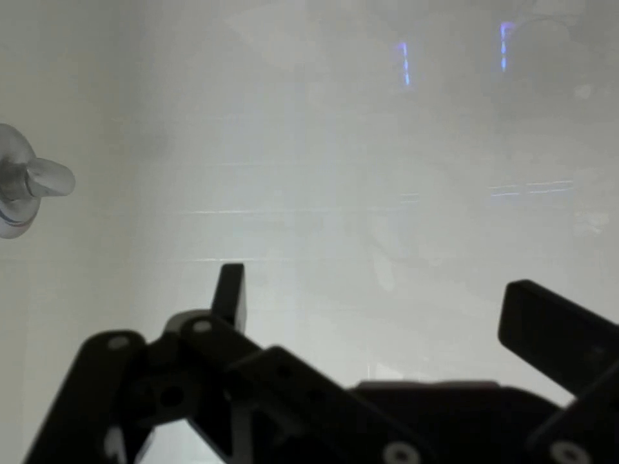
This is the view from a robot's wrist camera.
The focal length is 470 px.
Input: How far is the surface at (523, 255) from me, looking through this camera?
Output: It's roughly 39.6 inches from the lens.
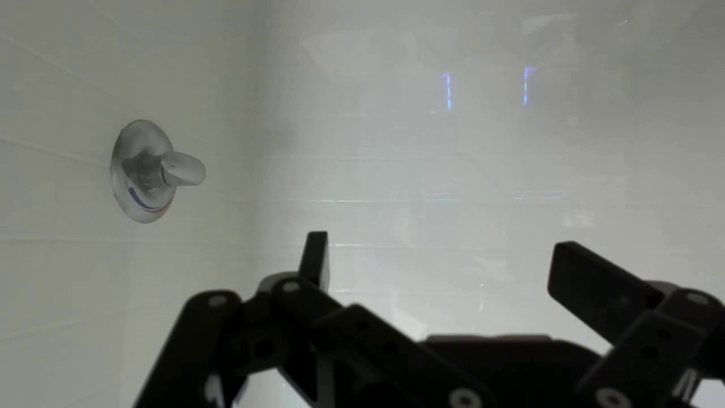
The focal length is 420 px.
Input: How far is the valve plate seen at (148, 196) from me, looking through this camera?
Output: It's roughly 27.9 inches from the lens.
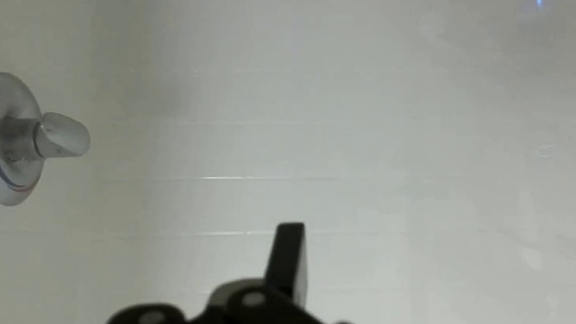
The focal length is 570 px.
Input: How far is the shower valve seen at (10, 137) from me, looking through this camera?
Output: It's roughly 31.1 inches from the lens.
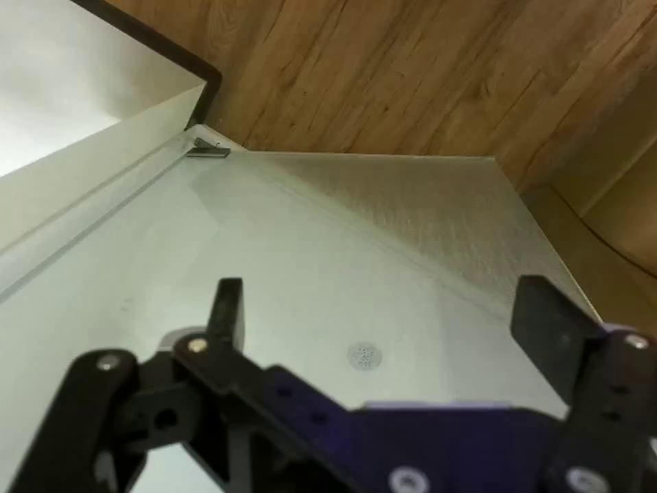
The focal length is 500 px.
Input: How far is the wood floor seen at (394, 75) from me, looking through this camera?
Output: It's roughly 33.2 inches from the lens.
